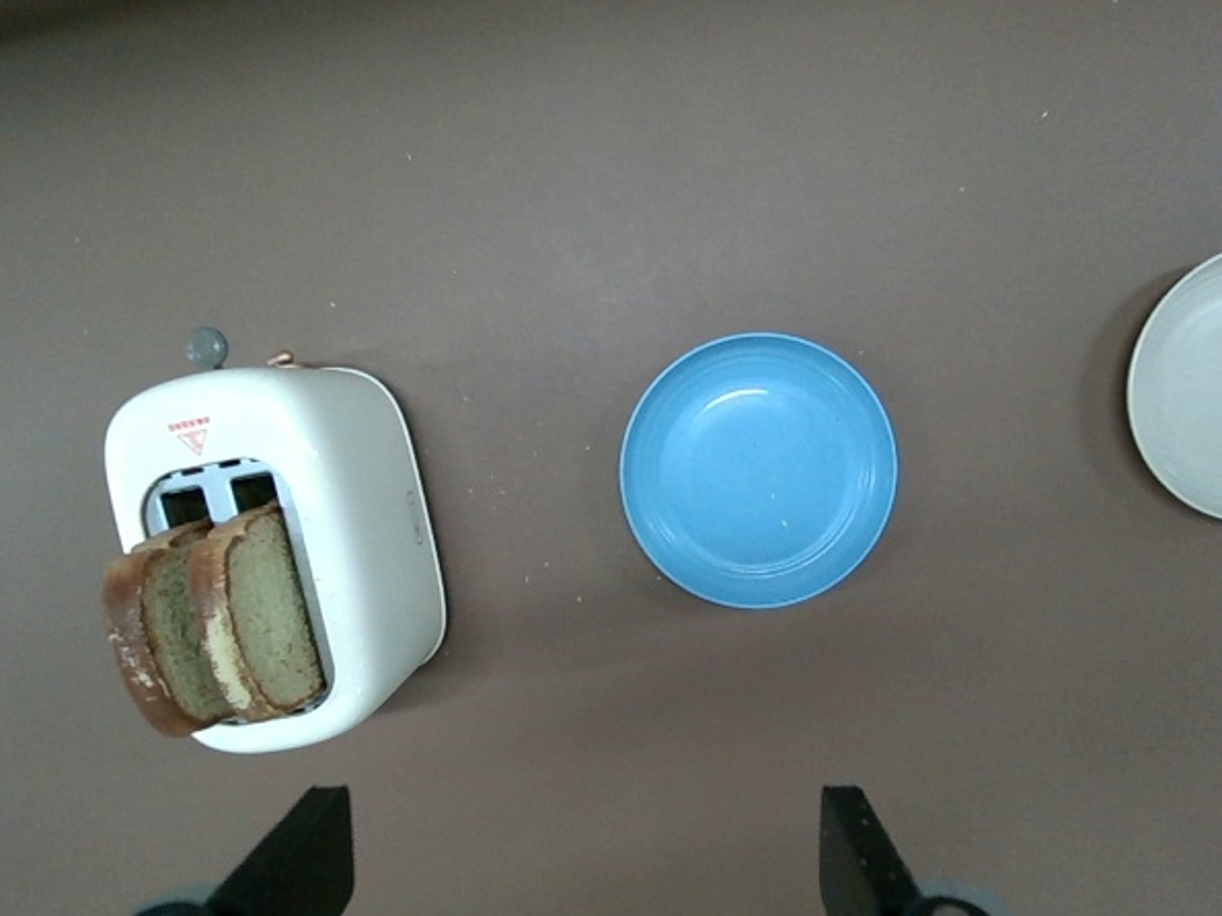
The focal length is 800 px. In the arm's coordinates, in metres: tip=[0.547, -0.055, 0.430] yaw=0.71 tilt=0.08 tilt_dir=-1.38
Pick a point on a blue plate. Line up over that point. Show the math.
Blue plate: pixel (758, 467)
Where the gripper would land: (648, 495)
Error right in the picture ≈ 0.082 m
Error up in the picture ≈ 0.018 m
Picture right, in the arm's axes = (cos(yaw), sin(yaw)) = (cos(0.71), sin(0.71)) = (0.758, 0.652)
Picture up, in the arm's axes = (-sin(yaw), cos(yaw)) = (-0.652, 0.758)
Move = error right × picture right + error up × picture up = 0.082 × (0.758, 0.652) + 0.018 × (-0.652, 0.758) = (0.050, 0.067) m
Goal = tip + move = (0.547, -0.055) + (0.050, 0.067) = (0.597, 0.012) m
Length of the move = √(0.050² + 0.067²) = 0.084 m
Lined up to begin with (within 0.02 m)? 0.084 ≥ 0.02, so no
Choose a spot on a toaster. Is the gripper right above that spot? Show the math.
Toaster: pixel (214, 442)
Where the gripper would land: (648, 495)
Error right in the picture ≈ -0.235 m
Error up in the picture ≈ 0.057 m
Picture right, in the arm's axes = (cos(yaw), sin(yaw)) = (cos(0.71), sin(0.71)) = (0.758, 0.652)
Picture up, in the arm's axes = (-sin(yaw), cos(yaw)) = (-0.652, 0.758)
Move = error right × picture right + error up × picture up = -0.235 × (0.758, 0.652) + 0.057 × (-0.652, 0.758) = (-0.215, -0.110) m
Goal = tip + move = (0.547, -0.055) + (-0.215, -0.110) = (0.332, -0.165) m
Length of the move = √((-0.215)² + (-0.110)²) = 0.242 m
Lined up (within 0.02 m)? 0.242 ≥ 0.02, so no
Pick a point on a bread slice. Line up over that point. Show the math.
Bread slice: pixel (169, 678)
Where the gripper would land: (648, 495)
Error right in the picture ≈ -0.234 m
Error up in the picture ≈ -0.056 m
Picture right, in the arm's axes = (cos(yaw), sin(yaw)) = (cos(0.71), sin(0.71)) = (0.758, 0.652)
Picture up, in the arm's axes = (-sin(yaw), cos(yaw)) = (-0.652, 0.758)
Move = error right × picture right + error up × picture up = -0.234 × (0.758, 0.652) + (-0.056) × (-0.652, 0.758) = (-0.141, -0.195) m
Goal = tip + move = (0.547, -0.055) + (-0.141, -0.195) = (0.406, -0.250) m
Length of the move = √((-0.141)² + (-0.195)²) = 0.241 m
Lined up to begin with (within 0.02 m)? 0.241 ≥ 0.02, so no
